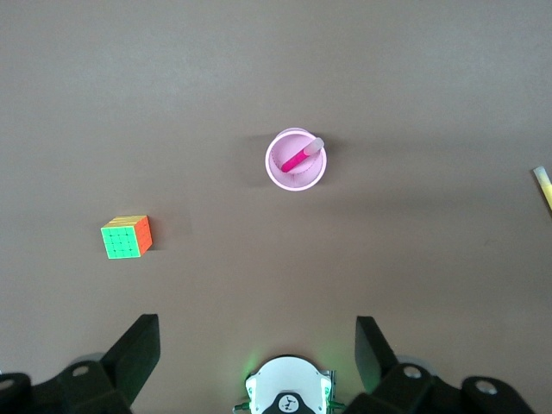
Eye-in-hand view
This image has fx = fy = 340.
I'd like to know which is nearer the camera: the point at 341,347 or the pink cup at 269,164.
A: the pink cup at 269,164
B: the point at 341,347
A
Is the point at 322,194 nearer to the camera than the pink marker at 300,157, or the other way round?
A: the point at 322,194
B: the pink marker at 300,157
B
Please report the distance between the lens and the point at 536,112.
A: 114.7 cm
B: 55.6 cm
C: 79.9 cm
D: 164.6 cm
B
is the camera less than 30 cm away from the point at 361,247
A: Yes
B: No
B
